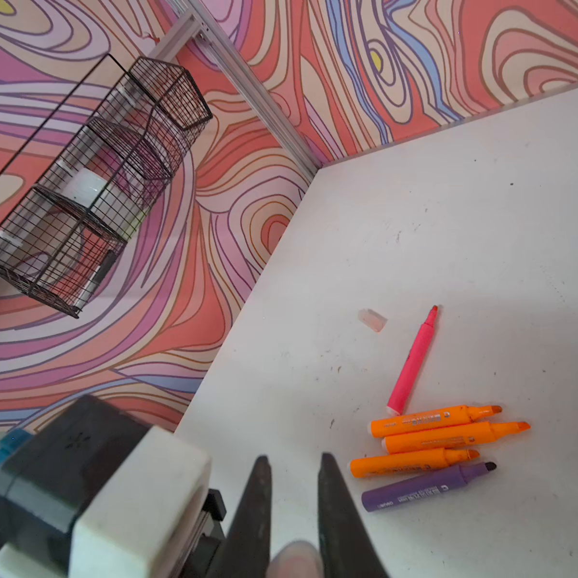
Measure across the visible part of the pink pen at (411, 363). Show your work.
Real size ≈ 12.2 cm
Edges: (392, 414), (435, 305)
Size in pixels = √((435 − 392)² + (414 − 305)²) = 117 px
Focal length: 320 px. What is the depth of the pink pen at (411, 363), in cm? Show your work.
Distance from the camera = focal length × real size ÷ size in pixels = 320 × 12.2 ÷ 117 = 33.4 cm
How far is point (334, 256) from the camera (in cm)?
55.3
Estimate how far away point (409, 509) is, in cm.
28.3
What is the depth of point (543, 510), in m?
0.23
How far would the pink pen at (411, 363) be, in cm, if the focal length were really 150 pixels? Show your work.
Distance from the camera = focal length × real size ÷ size in pixels = 150 × 12.2 ÷ 117 = 15.6 cm
